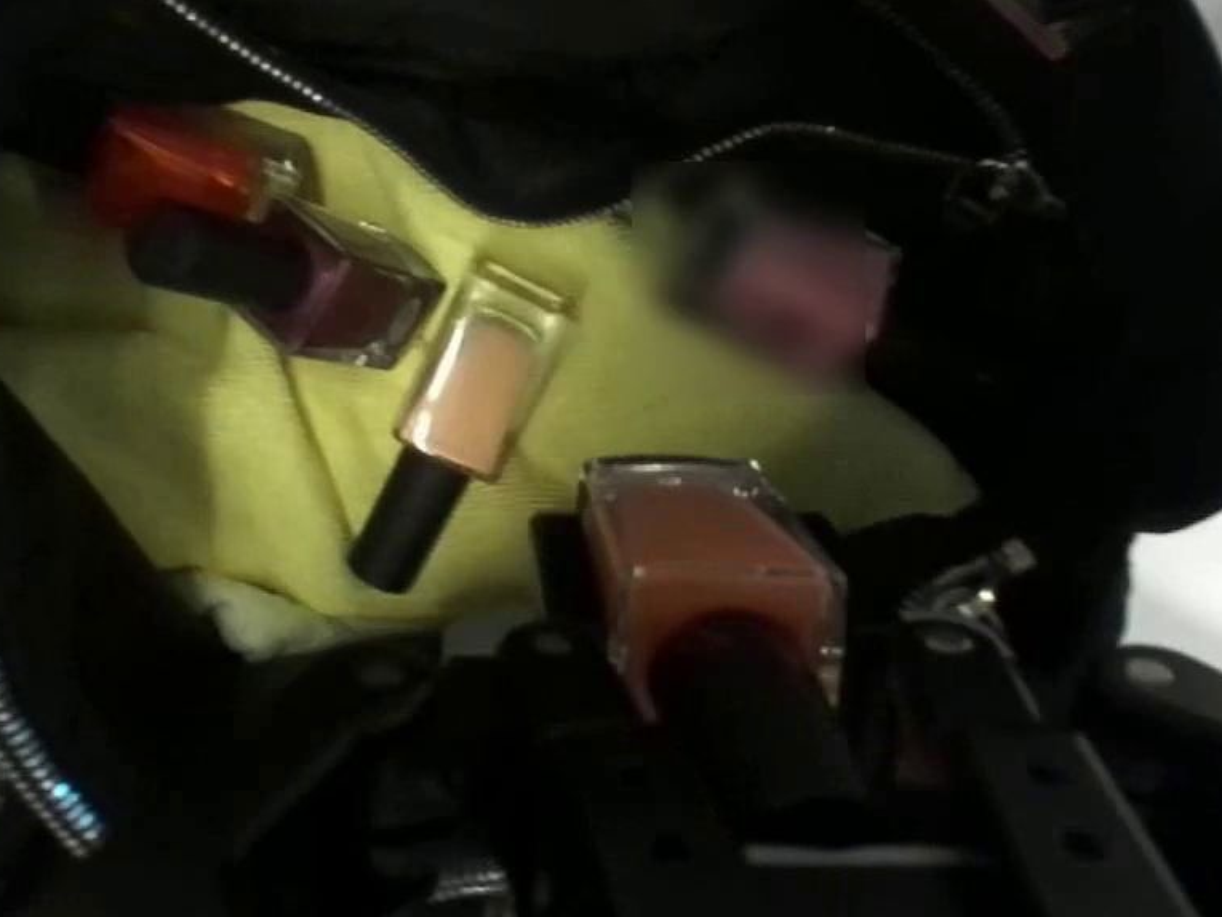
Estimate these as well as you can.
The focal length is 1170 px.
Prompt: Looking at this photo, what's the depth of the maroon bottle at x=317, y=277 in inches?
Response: 9.5

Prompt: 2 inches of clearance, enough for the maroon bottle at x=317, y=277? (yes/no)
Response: yes

